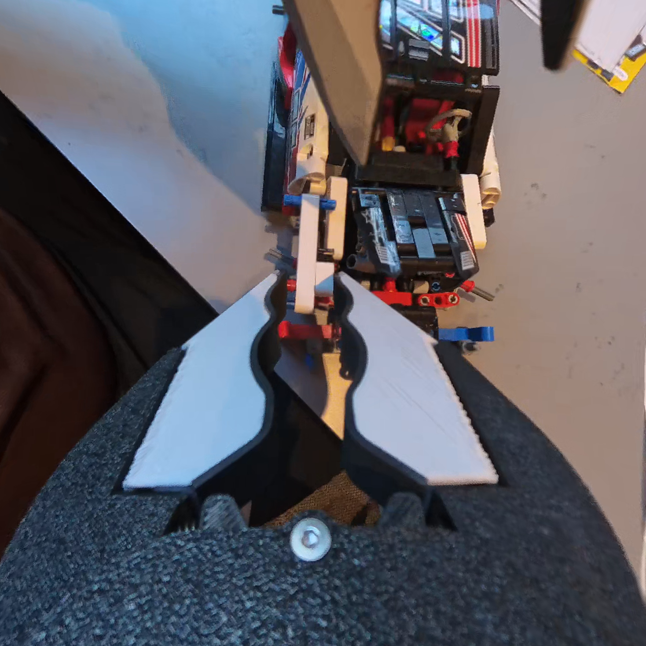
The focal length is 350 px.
Where along the depth axis is pixel column 462, row 327, counting from the camera? Answer in cm. No need to be exact.
22 centimeters, roughly.
Quick one: depth of pixel column 354, row 316? Answer in cm. No need to be exact.
The camera is 11 centimeters from pixel column 354, row 316.
how about pixel column 61, row 383, is it farther than 8 centimeters from the camera
Yes.
Check if pixel column 425, row 100 is closer to camera than pixel column 2, row 214.
Yes.
What's the distance from my viewpoint to pixel column 500, row 74? Answer in cm. No need to be exact.
Looks like 25 centimeters.
Between pixel column 354, row 316 and pixel column 425, row 100, how far is it? Answer in cm. No need to be exact.
Around 12 centimeters, point to point.
Report the depth value at pixel column 174, row 28. Answer in cm. No need to be exact.
About 21 centimeters from the camera.
